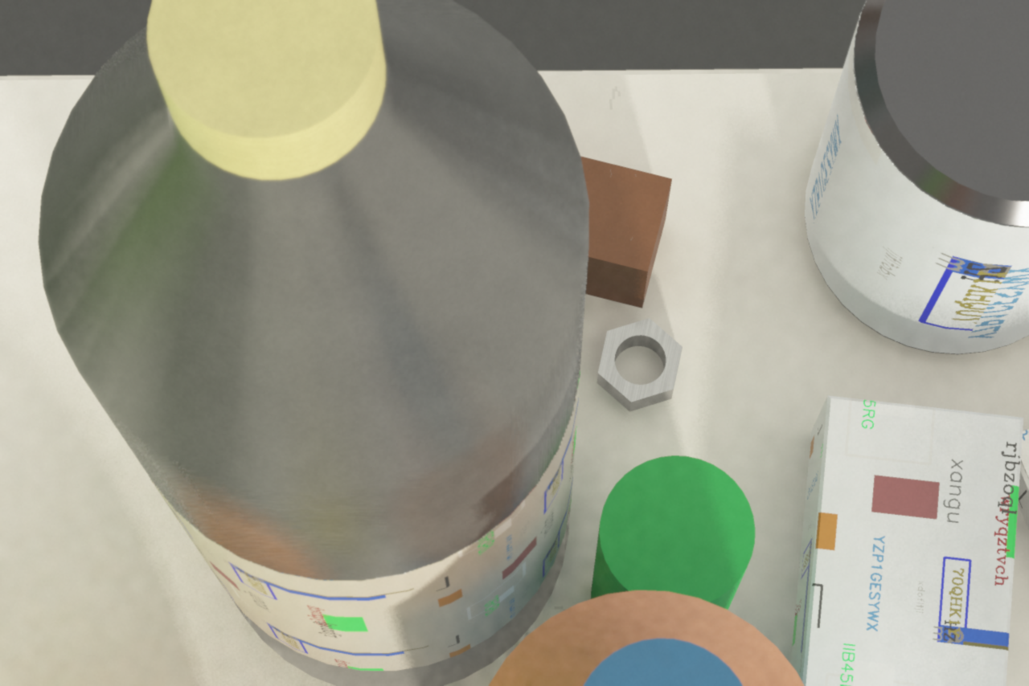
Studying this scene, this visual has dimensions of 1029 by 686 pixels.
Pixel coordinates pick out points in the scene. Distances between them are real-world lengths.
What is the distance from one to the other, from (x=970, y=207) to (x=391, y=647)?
0.156m

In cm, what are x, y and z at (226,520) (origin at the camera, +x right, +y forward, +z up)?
(-4.9, 42.7, -3.0)

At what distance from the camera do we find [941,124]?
533 mm

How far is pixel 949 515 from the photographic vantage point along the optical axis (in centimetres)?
58.4

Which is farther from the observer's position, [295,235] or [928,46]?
[928,46]

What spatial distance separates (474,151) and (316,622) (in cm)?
17.4

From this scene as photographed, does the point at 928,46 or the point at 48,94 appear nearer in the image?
the point at 928,46

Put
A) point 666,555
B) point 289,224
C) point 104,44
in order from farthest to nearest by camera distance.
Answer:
1. point 104,44
2. point 666,555
3. point 289,224

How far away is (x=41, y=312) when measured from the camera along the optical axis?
0.638 meters

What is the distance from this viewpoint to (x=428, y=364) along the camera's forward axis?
14.73 inches

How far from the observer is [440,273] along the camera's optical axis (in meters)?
0.365

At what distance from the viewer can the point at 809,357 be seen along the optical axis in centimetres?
63.4

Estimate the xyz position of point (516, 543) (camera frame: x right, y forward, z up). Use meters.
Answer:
(0.000, 0.497, -0.040)

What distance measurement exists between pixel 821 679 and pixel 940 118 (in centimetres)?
13.3

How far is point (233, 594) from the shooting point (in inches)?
21.53

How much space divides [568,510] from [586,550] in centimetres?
4.8

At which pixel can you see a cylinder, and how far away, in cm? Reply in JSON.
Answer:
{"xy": [674, 532], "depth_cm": 53.6}

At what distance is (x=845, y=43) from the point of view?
1.352 metres
